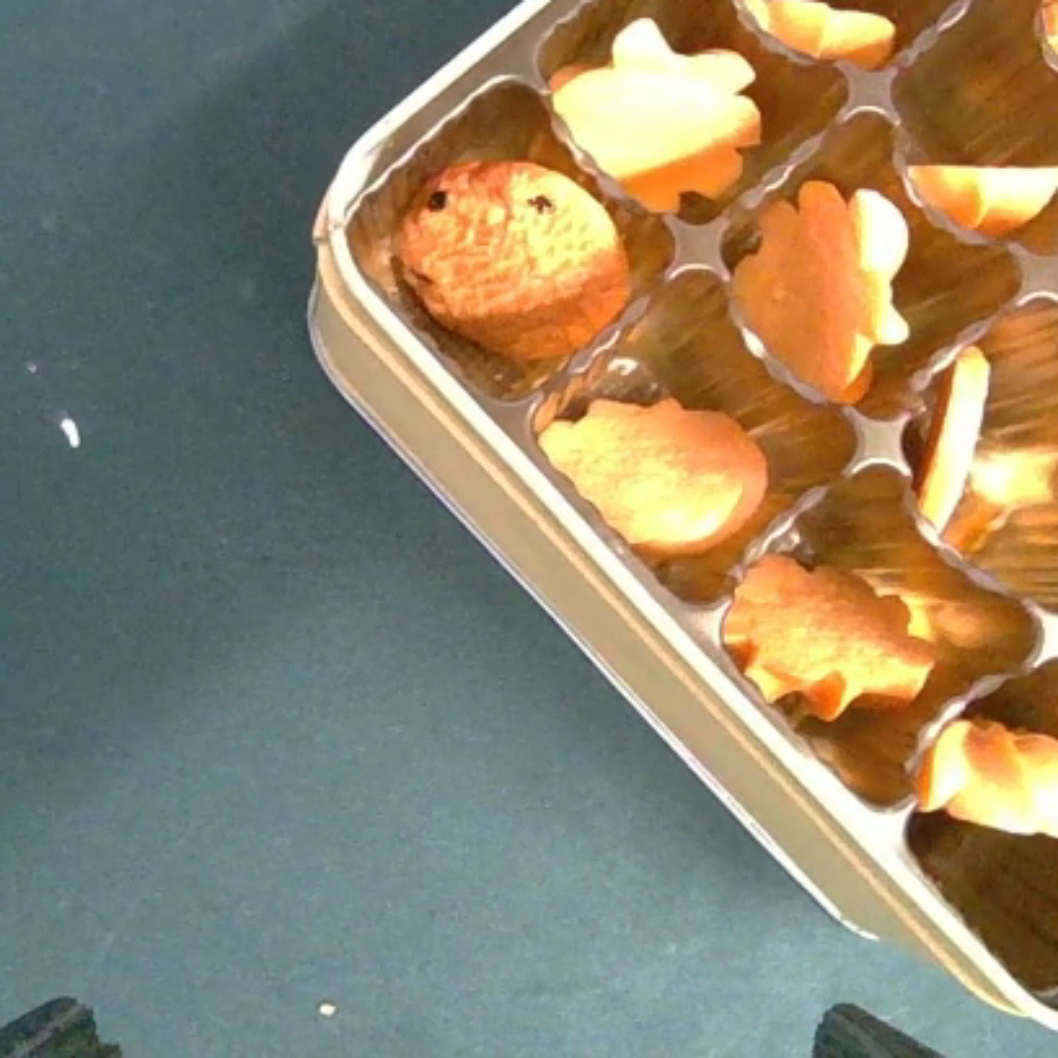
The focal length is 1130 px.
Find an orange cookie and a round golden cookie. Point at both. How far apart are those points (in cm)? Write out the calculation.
Orange cookie: at (663, 464), depth: about 19.3 cm
Round golden cookie: at (513, 254), depth: about 19.5 cm
Offset across the image: about 4.4 cm
Depth offset = 19.5 - 19.3 = 0.2 cm
Distance = sqrt(offset across the image^2 + depth offset^2) = sqrt(4.4^2 + 0.2^2) = 4.4 cm
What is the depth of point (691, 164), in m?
0.205
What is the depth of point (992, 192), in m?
0.200
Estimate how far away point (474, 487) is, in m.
0.190
